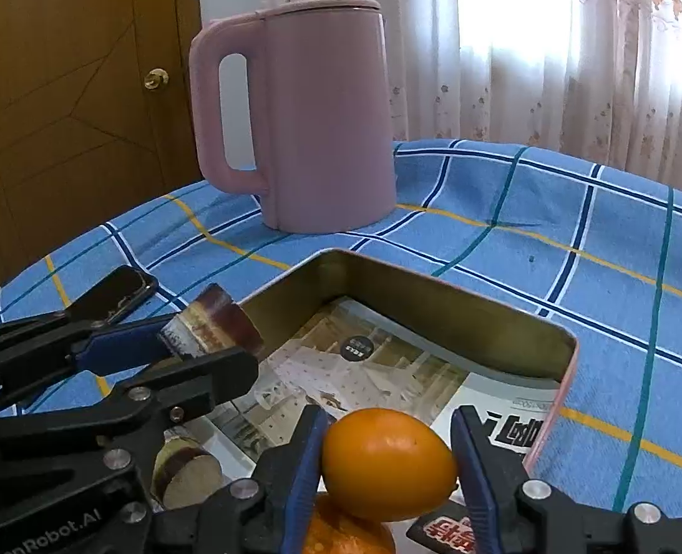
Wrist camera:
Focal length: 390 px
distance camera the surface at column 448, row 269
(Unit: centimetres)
Its depth is about 27.2 cm.
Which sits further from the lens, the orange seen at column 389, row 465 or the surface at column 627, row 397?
Probably the surface at column 627, row 397.
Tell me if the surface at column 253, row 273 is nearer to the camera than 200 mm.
no
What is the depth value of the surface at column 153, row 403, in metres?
It's roughly 0.094 m from the lens.
